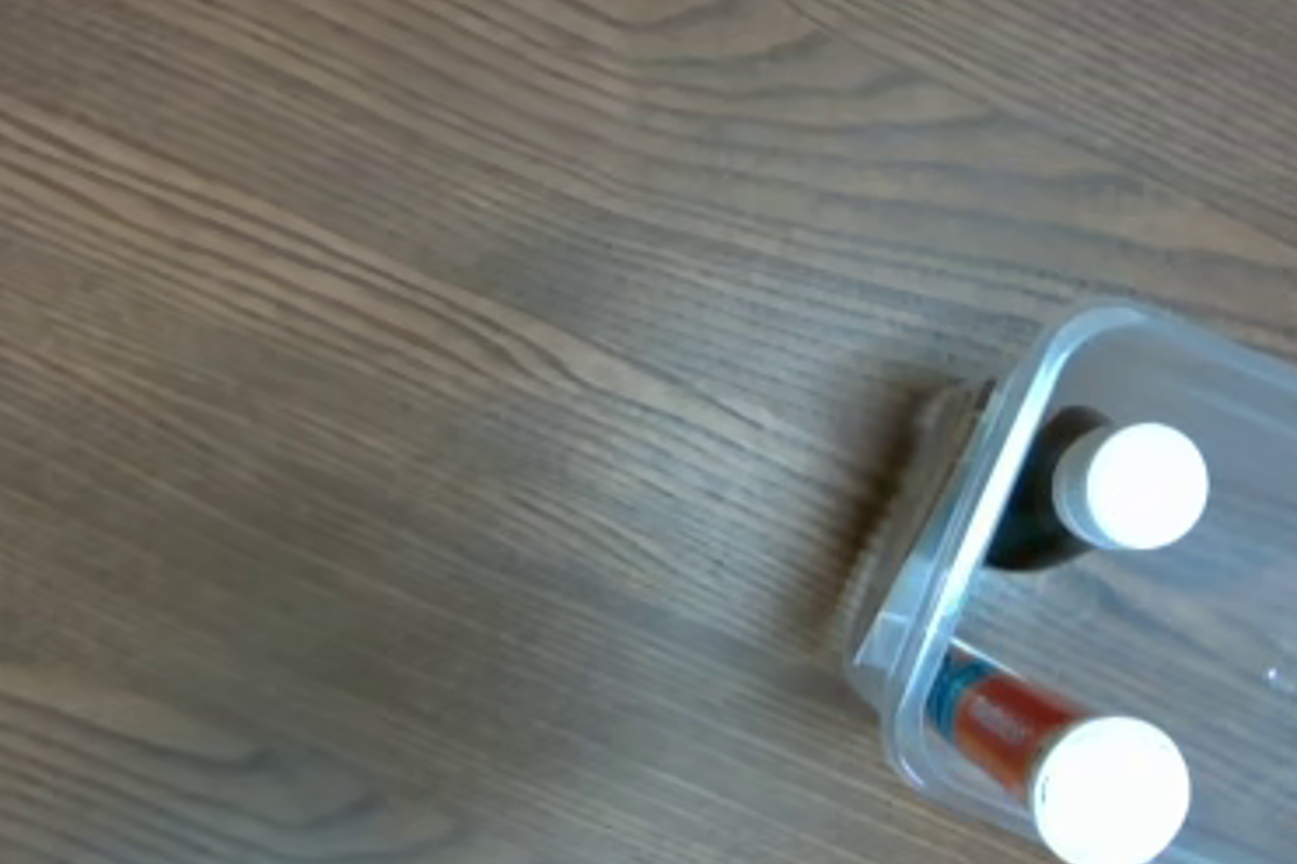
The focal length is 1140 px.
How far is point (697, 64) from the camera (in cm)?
36.2
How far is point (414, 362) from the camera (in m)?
0.36
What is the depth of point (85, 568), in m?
0.36
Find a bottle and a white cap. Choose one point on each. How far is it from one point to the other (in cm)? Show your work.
Bottle: at (1113, 480), depth ~ 26.2 cm
White cap: at (1113, 792), depth ~ 24.1 cm
Gap across the image ~ 6.8 cm
Depth gap = 26.2 - 24.1 = 2.1 cm
Distance = sqrt(gap across the image**2 + depth gap**2) = sqrt(6.8**2 + 2.1**2) = 7.1 cm
